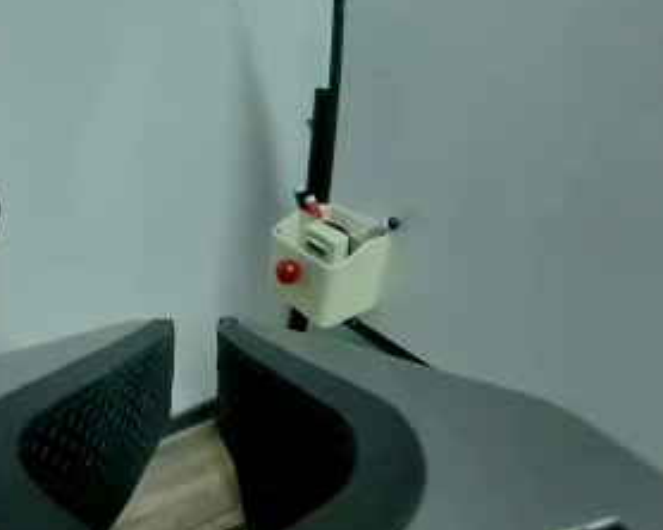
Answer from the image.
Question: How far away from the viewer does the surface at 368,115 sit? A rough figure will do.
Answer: 45 centimetres

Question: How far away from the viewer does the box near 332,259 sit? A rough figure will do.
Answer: 42 centimetres

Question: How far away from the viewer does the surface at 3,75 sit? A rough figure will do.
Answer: 42 centimetres

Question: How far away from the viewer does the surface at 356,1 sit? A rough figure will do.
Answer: 40 centimetres

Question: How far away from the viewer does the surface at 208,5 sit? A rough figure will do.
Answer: 68 centimetres

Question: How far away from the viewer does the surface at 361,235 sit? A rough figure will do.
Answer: 48 centimetres

